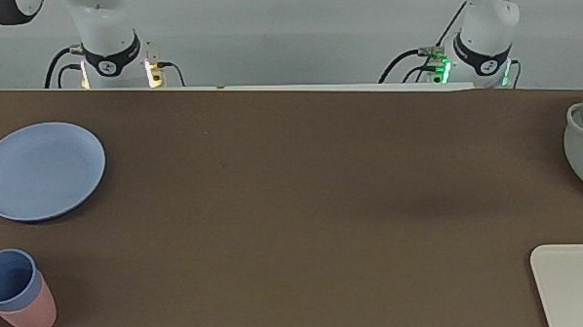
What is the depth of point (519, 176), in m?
1.12
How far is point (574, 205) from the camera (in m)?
1.08
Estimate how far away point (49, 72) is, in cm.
143.7
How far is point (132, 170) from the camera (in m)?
1.12
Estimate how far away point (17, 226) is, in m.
1.04
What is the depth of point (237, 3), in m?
1.79
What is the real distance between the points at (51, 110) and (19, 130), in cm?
8.9
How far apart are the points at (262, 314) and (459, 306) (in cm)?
31.8
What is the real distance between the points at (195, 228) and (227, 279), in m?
0.12
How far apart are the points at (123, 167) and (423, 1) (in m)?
1.14
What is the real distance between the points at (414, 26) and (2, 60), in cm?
132.8
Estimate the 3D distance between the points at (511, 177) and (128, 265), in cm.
70.9
